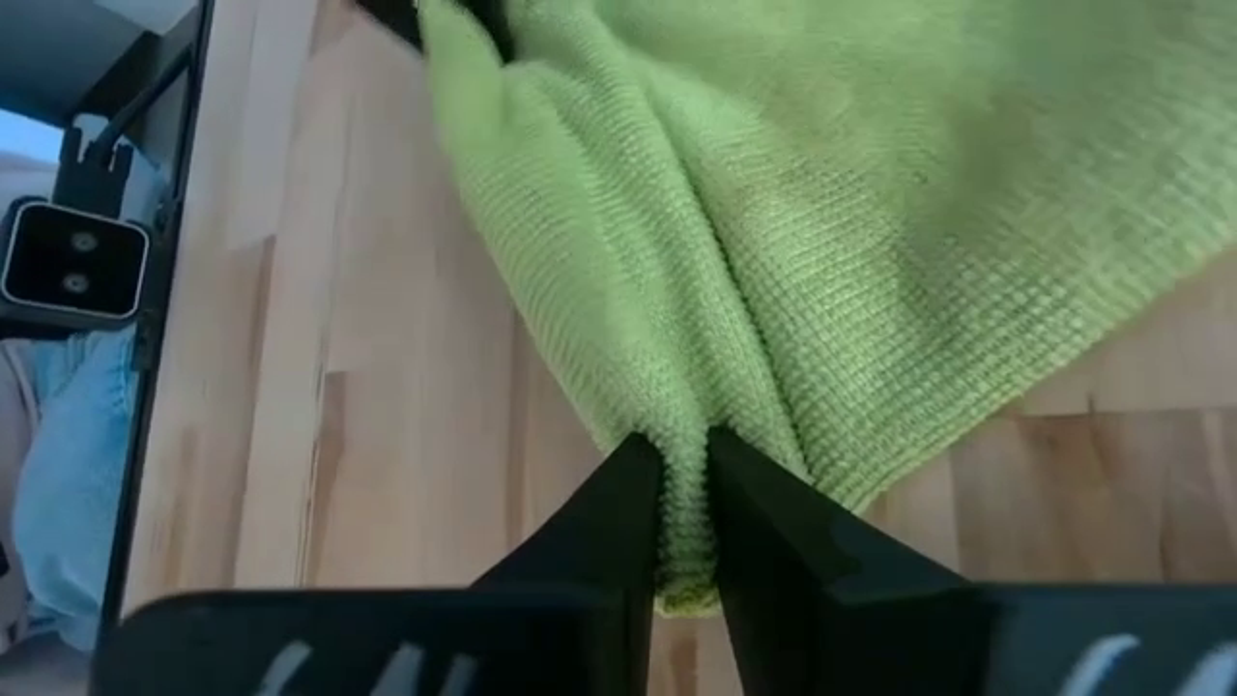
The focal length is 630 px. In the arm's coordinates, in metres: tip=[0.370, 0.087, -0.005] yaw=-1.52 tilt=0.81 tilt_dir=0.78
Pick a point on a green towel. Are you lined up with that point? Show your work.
Green towel: at (832, 205)
Spot straight below the gripper: (687, 457)
Offset right in the image ≈ 0.025 m
Offset up in the image ≈ 0.045 m
Image right, in the arm's axes = (cos(yaw), sin(yaw)) = (cos(-1.52), sin(-1.52)) = (0.051, -0.999)
Image up, in the arm's axes = (-sin(yaw), cos(yaw)) = (0.999, 0.051)
Move = offset right × image right + offset up × image up = 0.025 × (0.051, -0.999) + 0.045 × (0.999, 0.051) = (0.046, -0.023) m
Goal = tip + move = (0.370, 0.087) + (0.046, -0.023) = (0.416, 0.064) m
Length of the move = √(0.046² + (-0.023)²) = 0.051 m
Lined up (within 0.02 m)? 0.051 ≥ 0.02, so no
